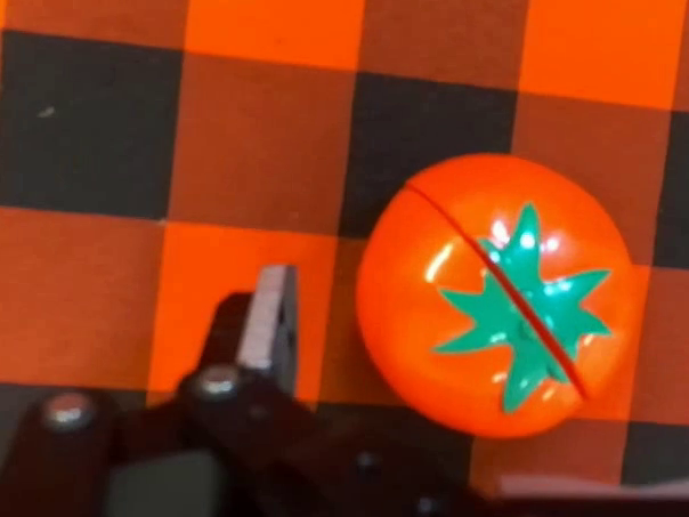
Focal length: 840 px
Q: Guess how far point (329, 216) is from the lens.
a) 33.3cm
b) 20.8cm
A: b
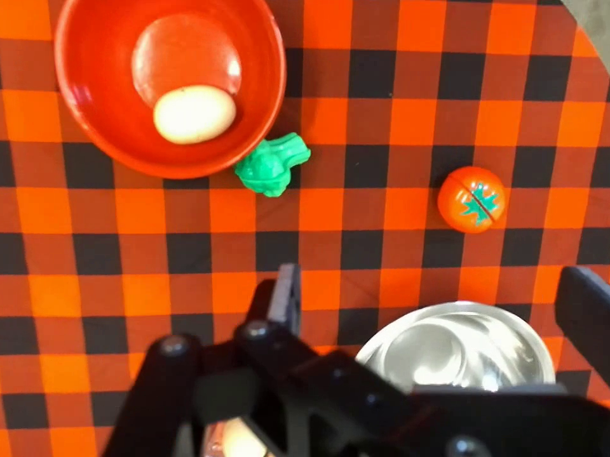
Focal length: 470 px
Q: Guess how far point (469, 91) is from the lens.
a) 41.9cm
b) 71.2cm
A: a
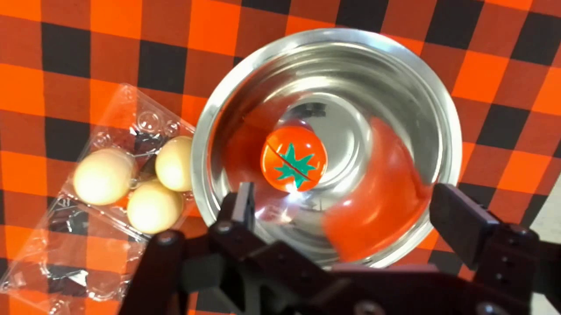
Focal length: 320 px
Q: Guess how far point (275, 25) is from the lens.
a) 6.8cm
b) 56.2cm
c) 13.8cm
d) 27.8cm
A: d
